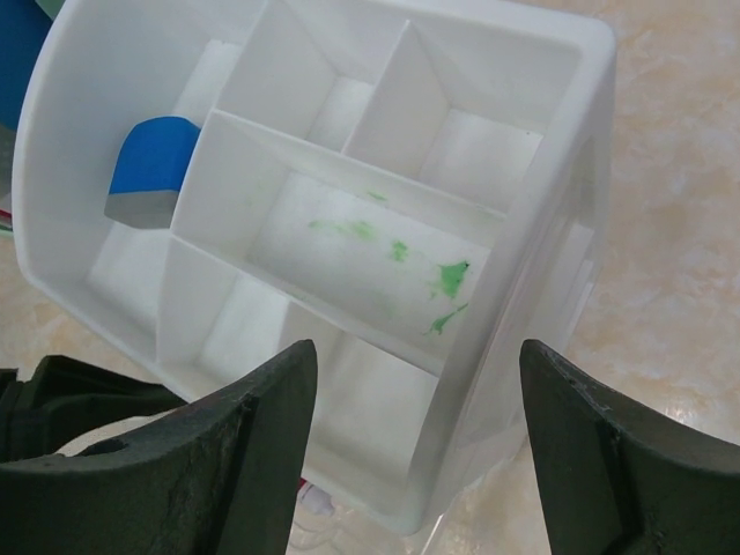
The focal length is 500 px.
How far should the end effector advance along its axis to be level with the white organizer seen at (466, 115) in inches?
about 4.3 inches
Camera view: the white organizer left or right of the gripper?
right
